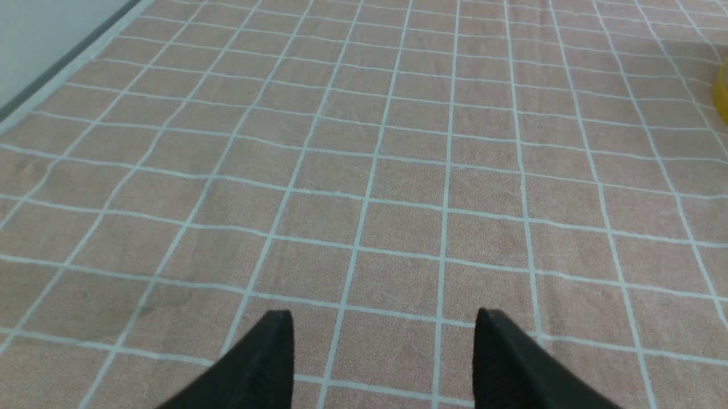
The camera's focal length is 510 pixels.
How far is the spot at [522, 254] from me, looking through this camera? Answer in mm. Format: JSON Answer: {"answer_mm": 271}
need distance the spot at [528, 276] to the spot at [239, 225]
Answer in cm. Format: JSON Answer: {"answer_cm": 15.4}
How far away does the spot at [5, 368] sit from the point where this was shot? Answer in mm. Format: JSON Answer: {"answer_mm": 212}
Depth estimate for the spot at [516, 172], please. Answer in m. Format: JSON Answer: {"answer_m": 0.320}
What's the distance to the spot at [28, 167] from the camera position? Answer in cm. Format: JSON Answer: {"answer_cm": 30.3}
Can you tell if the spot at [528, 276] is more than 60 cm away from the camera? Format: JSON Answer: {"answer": false}
